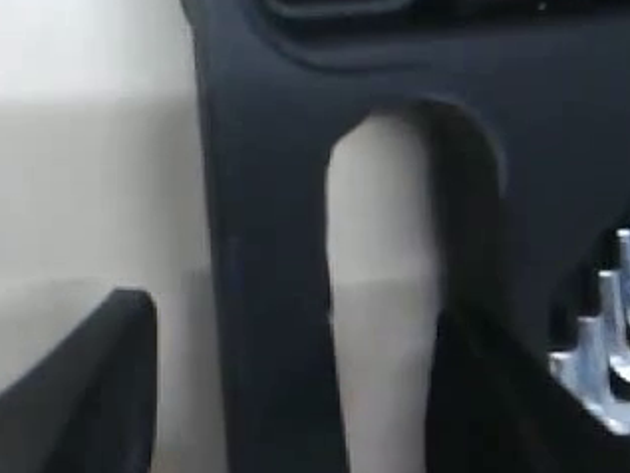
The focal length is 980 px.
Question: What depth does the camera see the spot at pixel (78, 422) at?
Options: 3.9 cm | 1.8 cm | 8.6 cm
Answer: 8.6 cm

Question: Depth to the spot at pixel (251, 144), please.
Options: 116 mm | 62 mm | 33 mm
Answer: 116 mm

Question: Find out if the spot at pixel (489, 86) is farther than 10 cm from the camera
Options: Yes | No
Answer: Yes

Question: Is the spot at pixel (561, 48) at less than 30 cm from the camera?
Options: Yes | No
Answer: Yes

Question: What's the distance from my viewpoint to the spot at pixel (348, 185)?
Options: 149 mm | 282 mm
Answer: 149 mm

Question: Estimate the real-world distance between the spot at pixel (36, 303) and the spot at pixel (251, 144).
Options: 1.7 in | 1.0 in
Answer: 1.7 in

